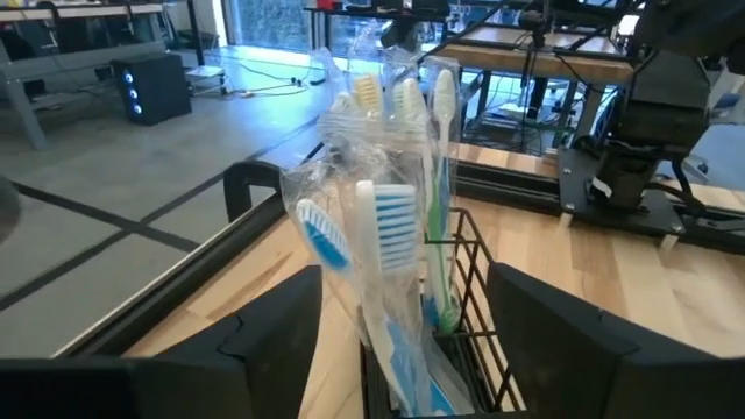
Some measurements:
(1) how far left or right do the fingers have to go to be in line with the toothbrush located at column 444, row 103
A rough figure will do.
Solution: 3 cm to the right.
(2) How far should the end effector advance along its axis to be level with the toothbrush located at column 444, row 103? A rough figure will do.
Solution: 15 cm.
